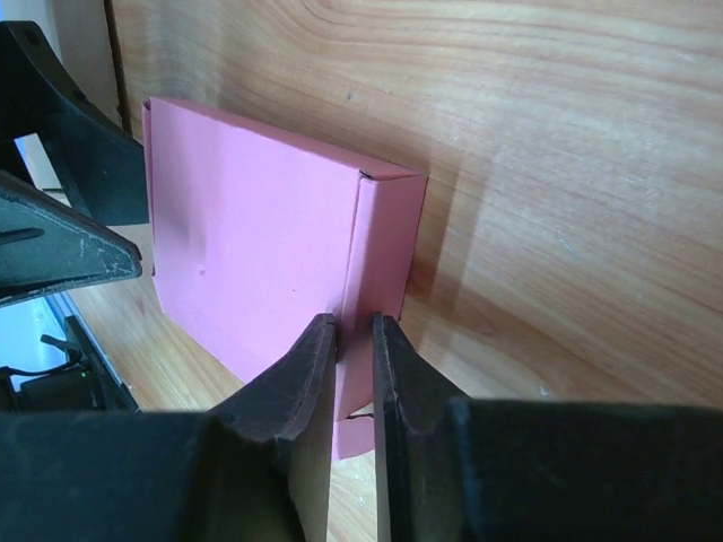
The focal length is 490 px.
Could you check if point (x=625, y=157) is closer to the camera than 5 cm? No
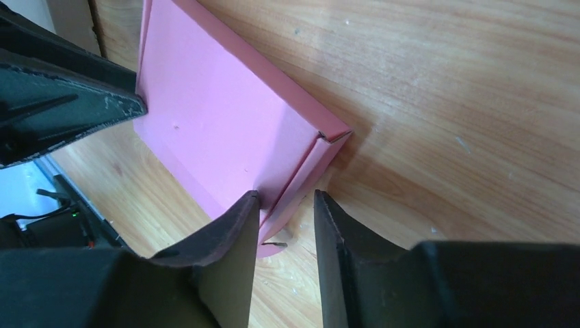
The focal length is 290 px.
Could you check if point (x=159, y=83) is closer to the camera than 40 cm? Yes
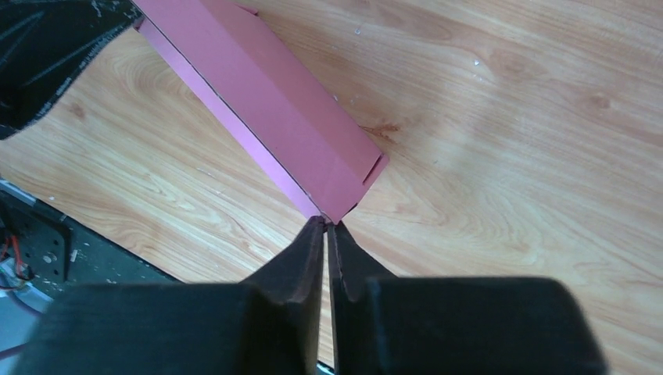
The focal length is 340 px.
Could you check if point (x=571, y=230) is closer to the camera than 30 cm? Yes
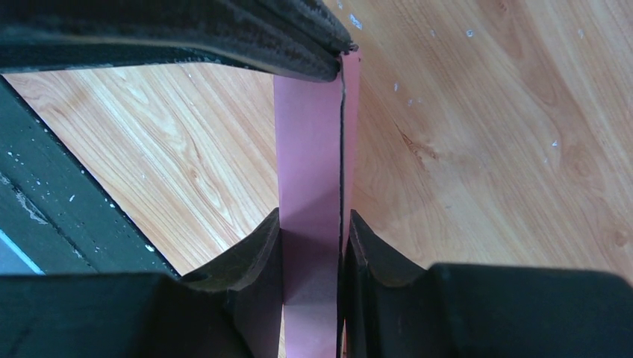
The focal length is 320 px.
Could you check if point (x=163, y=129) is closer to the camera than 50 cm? Yes
